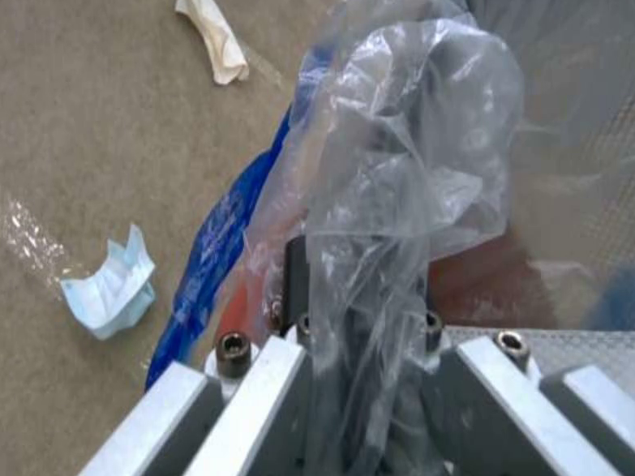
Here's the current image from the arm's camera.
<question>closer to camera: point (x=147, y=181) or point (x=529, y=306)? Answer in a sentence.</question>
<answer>I'd say point (x=529, y=306).</answer>
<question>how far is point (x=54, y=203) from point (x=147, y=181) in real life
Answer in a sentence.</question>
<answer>It's about 4.9 in.</answer>
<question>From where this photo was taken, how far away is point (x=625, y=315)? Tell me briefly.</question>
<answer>Depth: 8.6 in.</answer>
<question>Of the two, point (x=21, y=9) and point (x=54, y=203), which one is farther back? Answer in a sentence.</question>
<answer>Point (x=21, y=9) lies farther out.</answer>
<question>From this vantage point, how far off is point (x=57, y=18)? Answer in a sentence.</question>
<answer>Point (x=57, y=18) sits about 27.3 in away.</answer>
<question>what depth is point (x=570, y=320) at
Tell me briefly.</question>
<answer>Roughly 9.0 in.</answer>
